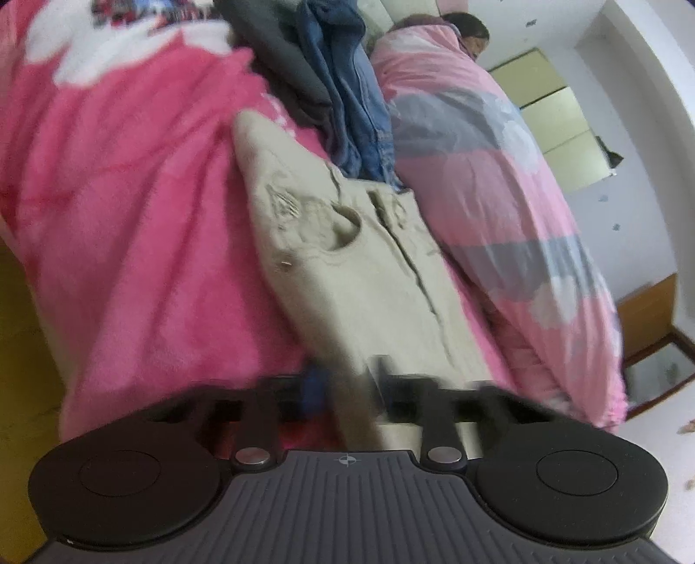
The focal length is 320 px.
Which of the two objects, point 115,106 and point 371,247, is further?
point 371,247

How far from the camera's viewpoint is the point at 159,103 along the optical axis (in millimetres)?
138

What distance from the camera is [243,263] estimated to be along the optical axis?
14.9cm

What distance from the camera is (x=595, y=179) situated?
1.712 m

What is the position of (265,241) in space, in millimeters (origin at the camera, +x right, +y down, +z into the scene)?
(-40, -21, 151)

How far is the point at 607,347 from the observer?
1.916ft

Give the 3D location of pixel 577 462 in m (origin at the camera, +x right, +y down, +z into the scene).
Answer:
(0.051, 0.039, 0.050)

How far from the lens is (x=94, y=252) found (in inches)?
4.33

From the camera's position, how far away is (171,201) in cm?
12.8

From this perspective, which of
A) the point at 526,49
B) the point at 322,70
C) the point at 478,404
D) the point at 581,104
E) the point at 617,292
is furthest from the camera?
the point at 617,292

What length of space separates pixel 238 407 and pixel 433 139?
1.872ft

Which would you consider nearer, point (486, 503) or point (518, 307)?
point (486, 503)

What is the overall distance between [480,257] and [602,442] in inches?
22.76

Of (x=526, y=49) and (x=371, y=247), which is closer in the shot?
(x=371, y=247)

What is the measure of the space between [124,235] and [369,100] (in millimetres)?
299

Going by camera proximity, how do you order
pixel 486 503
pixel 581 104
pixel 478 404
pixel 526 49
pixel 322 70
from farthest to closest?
pixel 581 104 > pixel 526 49 > pixel 322 70 > pixel 478 404 > pixel 486 503

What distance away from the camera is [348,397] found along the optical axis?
0.133 m

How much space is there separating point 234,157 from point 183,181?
40 millimetres

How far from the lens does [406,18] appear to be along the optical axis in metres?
0.820

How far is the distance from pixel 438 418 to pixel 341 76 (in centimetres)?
32.7

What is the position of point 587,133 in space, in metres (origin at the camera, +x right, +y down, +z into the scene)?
(1.661, -1.055, 1.617)

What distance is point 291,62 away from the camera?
9.37 inches

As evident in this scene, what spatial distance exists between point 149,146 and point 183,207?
0.041 metres
